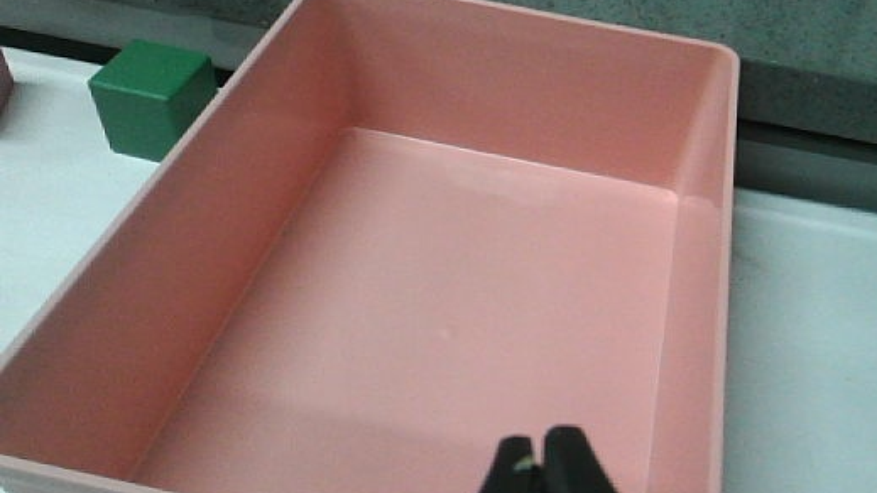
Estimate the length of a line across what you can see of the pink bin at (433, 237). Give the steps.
Physical size ~ 24.6 cm
Edges: (59, 291), (723, 319)
Apparent size = sqrt((723 - 59)**2 + (319 - 291)**2) = 665 px
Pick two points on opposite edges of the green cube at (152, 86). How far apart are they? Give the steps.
Physical size ~ 6.9 cm
Edges: (108, 141), (183, 49)
Apparent size = sqrt((183 - 108)**2 + (141 - 49)**2) = 119 px
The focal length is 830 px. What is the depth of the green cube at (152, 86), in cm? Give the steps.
Distance from the camera = focal length * physical size / apparent size = 830 * 6.9 / 119 = 48.1 cm
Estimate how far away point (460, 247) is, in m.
0.47
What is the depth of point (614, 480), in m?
0.38
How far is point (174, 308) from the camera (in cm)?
36.9
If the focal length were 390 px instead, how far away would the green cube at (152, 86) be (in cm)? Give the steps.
Distance from the camera = focal length * physical size / apparent size = 390 * 6.9 / 119 = 22.6 cm
